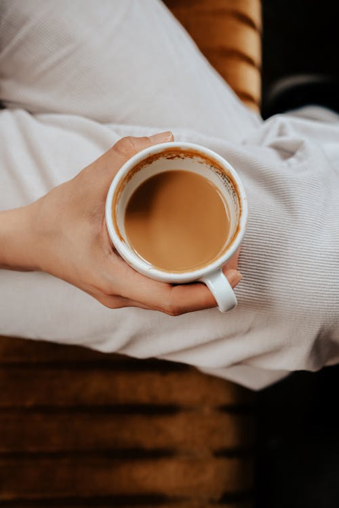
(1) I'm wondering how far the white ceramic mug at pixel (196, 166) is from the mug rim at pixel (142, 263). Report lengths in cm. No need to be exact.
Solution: approximately 8cm
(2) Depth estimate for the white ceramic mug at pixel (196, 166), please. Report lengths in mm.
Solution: approximately 366mm
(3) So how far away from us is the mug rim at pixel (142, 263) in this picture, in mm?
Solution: approximately 338mm
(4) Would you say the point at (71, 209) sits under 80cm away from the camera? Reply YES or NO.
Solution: YES
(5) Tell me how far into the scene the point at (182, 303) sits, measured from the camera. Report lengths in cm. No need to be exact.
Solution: approximately 35cm
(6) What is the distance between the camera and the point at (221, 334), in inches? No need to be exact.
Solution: approximately 16in
